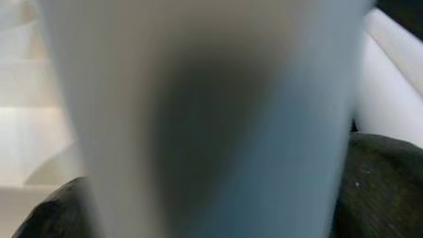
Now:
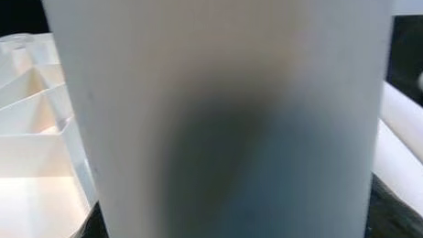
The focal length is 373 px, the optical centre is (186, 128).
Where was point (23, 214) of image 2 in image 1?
[11, 140]
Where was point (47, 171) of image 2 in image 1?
[37, 100]
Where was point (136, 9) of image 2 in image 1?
out of view
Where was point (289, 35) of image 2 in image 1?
out of view
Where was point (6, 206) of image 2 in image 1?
out of view
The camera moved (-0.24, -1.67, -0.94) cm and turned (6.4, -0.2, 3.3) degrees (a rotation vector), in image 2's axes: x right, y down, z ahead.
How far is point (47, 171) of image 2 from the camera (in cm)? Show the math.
In image 1: (37, 100)
Lens distortion: small
Corrected for the turn = (37, 100) rotated by (-6.4, 0.2, -3.3) degrees = (38, 150)
Parallax in y = 150 - 171 = -21 px
Pixels from centre = 150 - 128 = 22 px
Depth = (focal length * move down - pixels from centre * move ahead) / parallax = (373 * (-1.67) - 22 * (-0.94)) / (-21) = (-622.91 - (-20.68)) / (-21) = -602.23 / (-21) = 28.7 cm
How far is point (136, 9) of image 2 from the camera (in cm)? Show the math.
In image 1: out of view, so can't triangulate
Depth: about 4.7 cm
